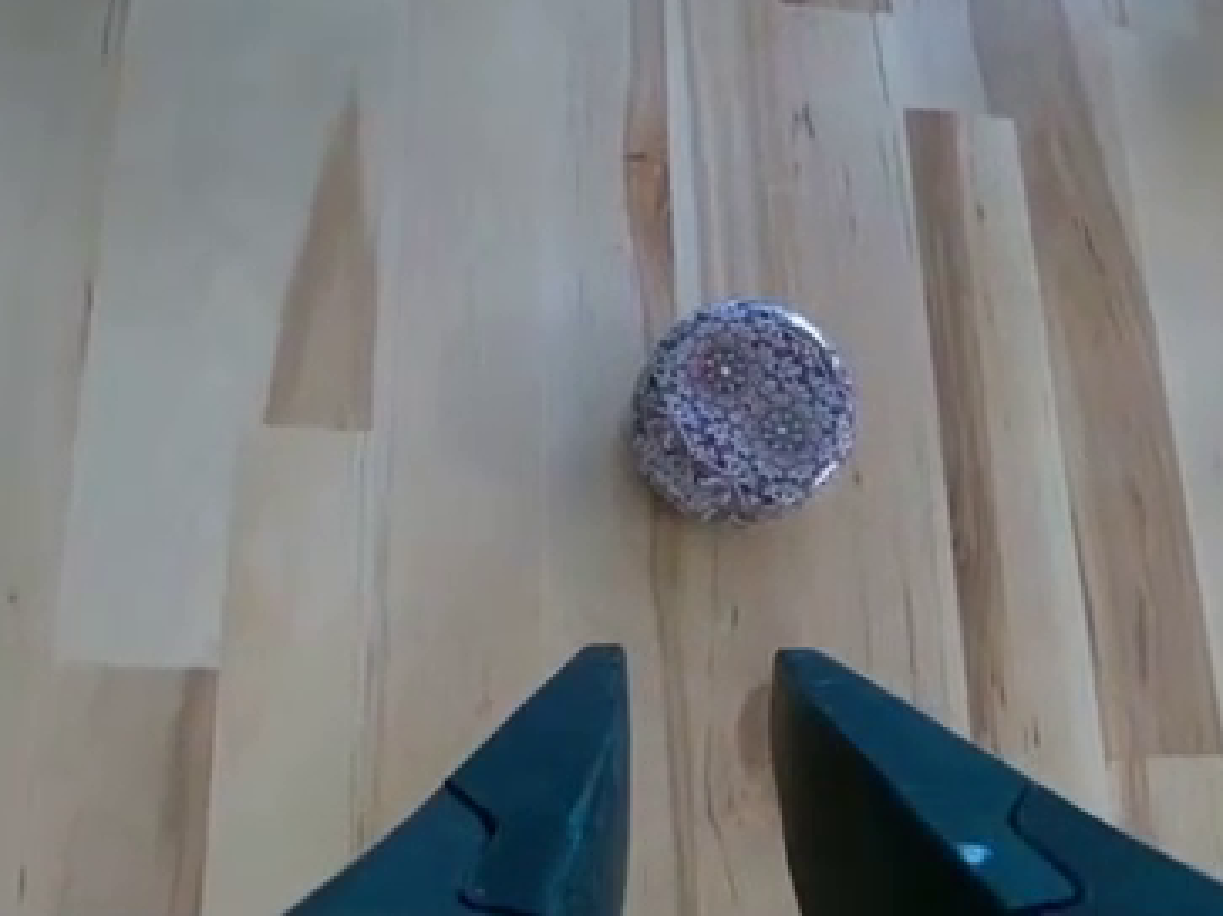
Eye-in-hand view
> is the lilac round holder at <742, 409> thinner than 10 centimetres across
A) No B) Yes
B
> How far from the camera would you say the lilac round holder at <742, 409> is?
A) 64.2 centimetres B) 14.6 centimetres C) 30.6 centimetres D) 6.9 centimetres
C
